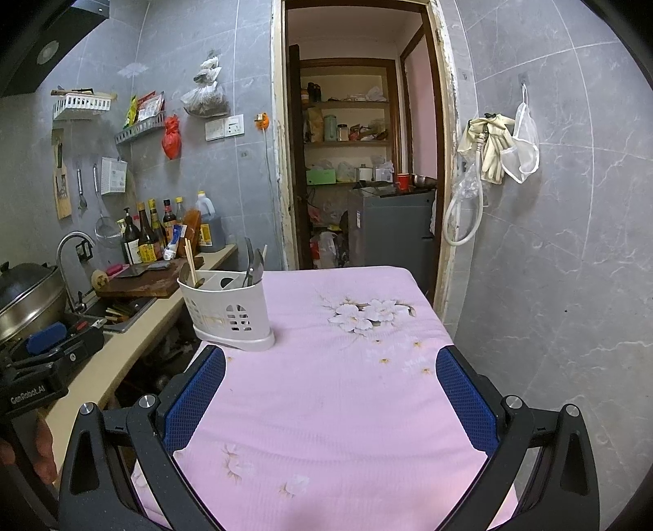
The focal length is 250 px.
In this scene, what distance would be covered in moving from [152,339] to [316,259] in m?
1.573

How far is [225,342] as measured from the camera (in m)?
0.428

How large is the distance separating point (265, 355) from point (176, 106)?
108.9 cm

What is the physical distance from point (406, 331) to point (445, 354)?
1.219 feet

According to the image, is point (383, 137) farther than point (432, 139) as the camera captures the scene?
Yes

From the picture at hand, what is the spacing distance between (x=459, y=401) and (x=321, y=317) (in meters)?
0.445

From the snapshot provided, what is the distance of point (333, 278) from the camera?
67.0cm

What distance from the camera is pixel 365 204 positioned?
130.4 cm

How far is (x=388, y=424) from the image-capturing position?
27.4 centimetres

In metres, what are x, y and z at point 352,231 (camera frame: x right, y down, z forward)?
(0.163, -0.303, 1.702)

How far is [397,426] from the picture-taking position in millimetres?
269

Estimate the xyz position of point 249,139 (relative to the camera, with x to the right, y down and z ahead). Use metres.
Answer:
(-0.308, -0.535, 0.847)

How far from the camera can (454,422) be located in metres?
0.257

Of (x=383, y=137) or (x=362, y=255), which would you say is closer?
(x=362, y=255)

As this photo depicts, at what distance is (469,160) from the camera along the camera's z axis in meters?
0.758

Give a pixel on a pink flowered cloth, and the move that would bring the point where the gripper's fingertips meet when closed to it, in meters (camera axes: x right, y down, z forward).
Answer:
[327,388], offset (-0.003, 0.128, 0.212)

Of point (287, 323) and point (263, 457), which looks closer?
point (263, 457)

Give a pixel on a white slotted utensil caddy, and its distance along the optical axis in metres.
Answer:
(229, 311), 0.394 metres

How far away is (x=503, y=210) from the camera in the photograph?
738 millimetres
